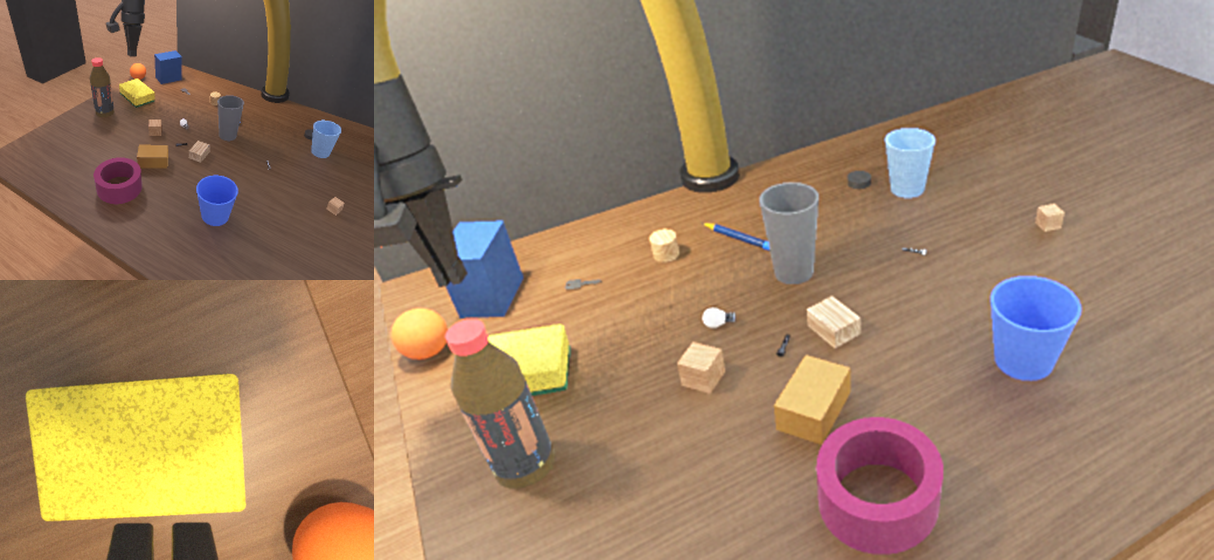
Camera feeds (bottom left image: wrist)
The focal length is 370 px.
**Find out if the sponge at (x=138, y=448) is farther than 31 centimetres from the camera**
no

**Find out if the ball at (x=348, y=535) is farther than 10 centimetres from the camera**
yes

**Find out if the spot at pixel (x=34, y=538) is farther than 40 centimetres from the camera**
no

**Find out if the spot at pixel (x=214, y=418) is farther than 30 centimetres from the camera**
no

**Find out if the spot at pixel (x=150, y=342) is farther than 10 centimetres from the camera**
yes

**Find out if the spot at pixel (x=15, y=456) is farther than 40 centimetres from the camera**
no

